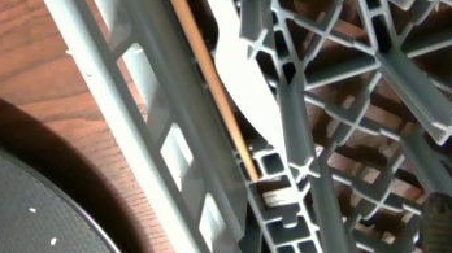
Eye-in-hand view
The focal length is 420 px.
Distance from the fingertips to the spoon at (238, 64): 12.6 centimetres.
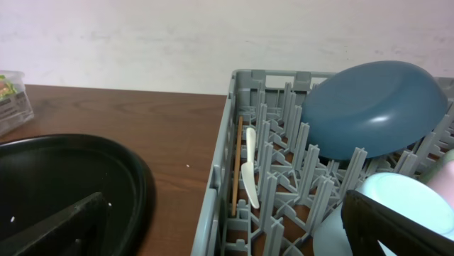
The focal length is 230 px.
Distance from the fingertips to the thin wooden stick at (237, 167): 24.2 centimetres.
